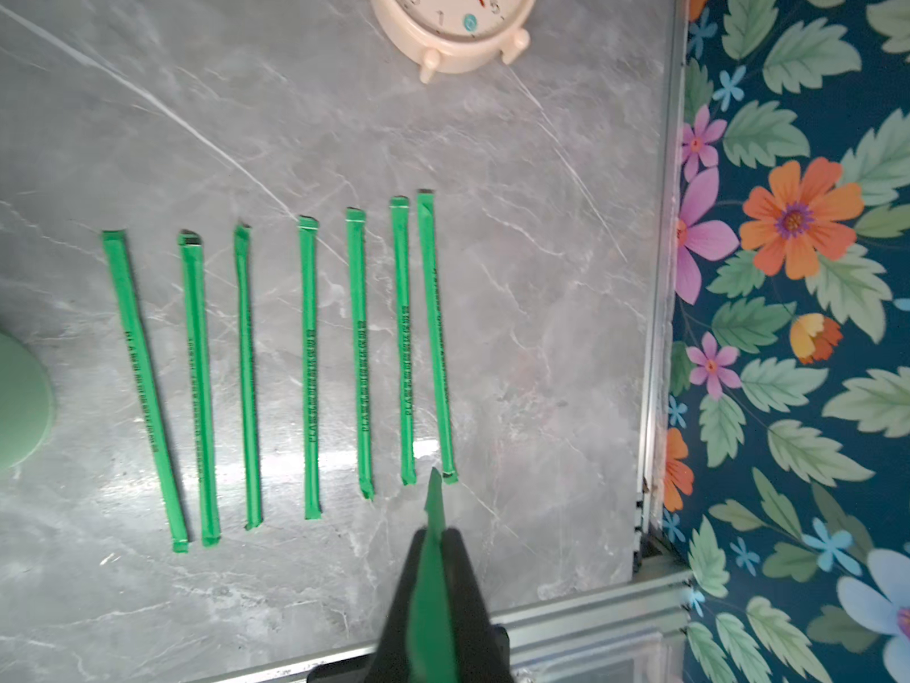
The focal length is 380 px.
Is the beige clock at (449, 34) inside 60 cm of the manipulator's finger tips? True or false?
True.

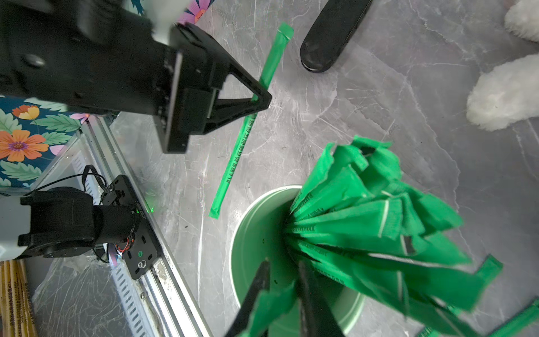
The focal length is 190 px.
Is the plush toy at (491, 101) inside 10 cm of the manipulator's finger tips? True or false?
False.

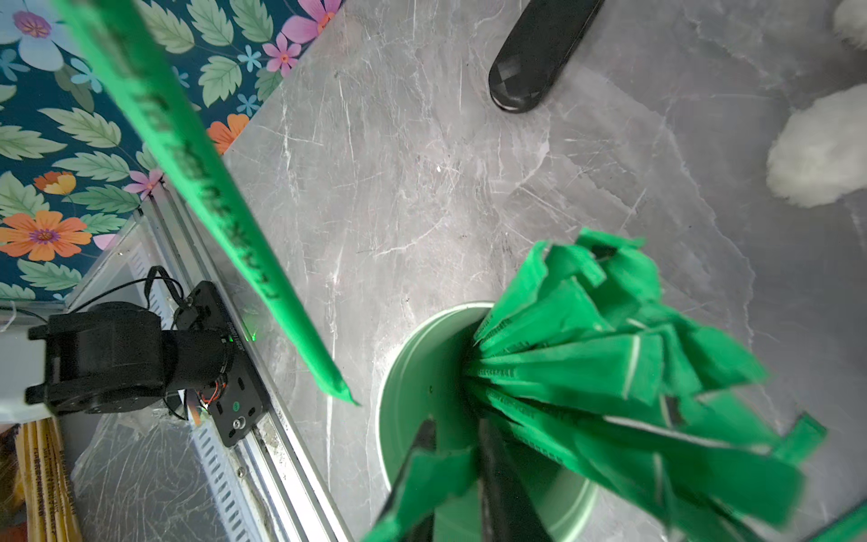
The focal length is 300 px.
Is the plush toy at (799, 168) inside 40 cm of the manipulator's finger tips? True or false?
True.

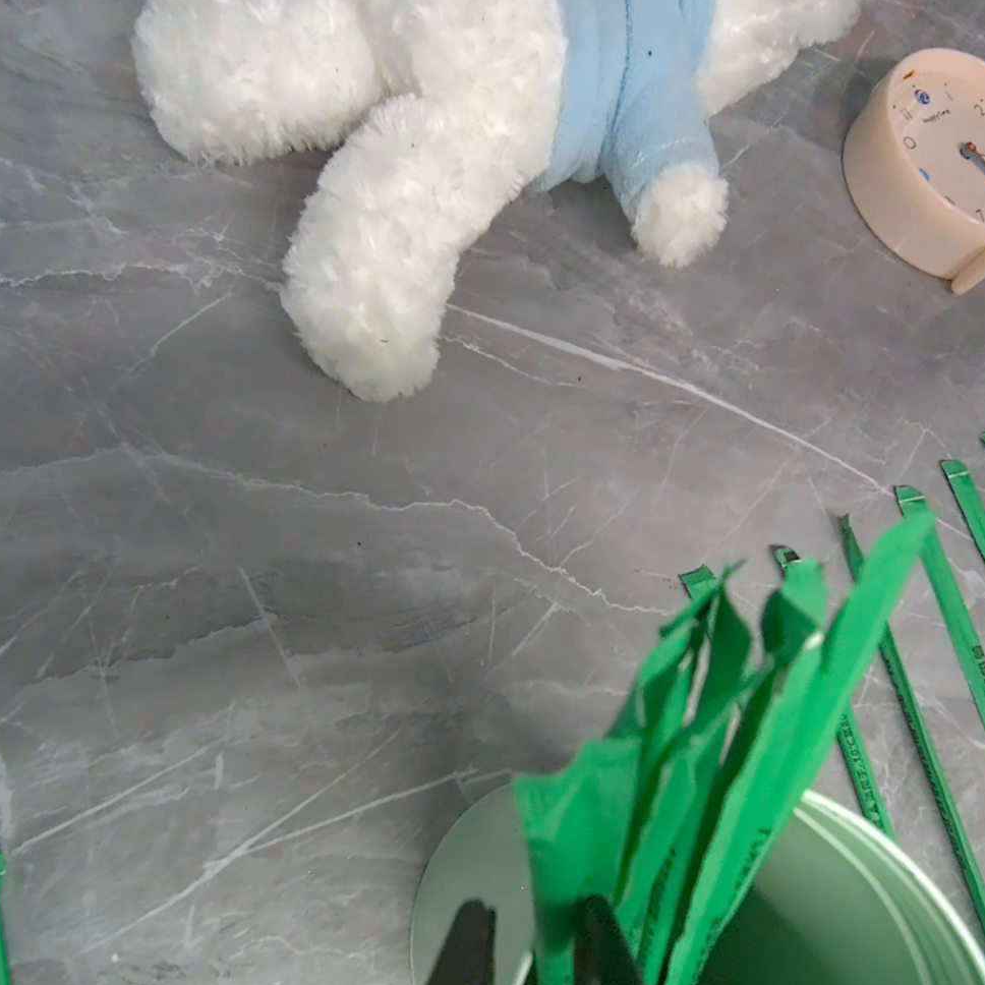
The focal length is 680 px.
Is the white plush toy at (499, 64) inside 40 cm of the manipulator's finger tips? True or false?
True.

